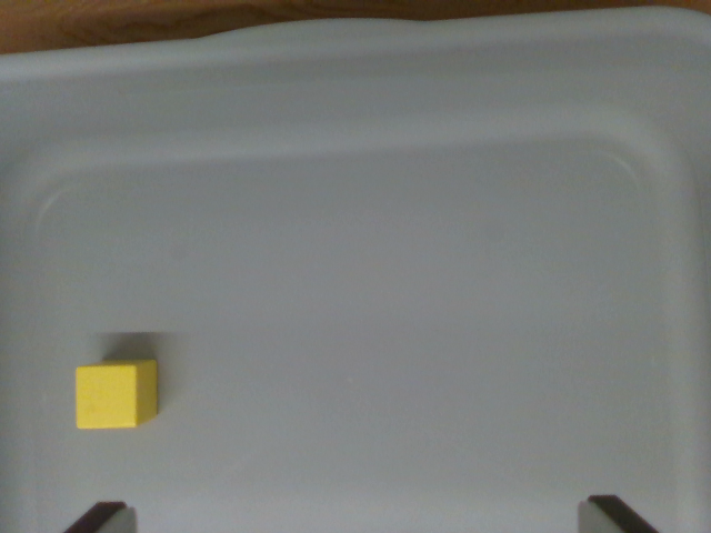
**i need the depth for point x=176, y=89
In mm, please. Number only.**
491

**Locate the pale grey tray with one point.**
x=422, y=333

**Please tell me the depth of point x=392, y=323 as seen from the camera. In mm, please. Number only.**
518

